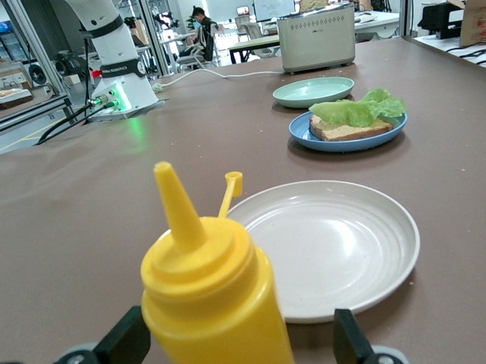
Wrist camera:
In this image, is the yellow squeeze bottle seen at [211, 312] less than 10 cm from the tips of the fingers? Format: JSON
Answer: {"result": true}
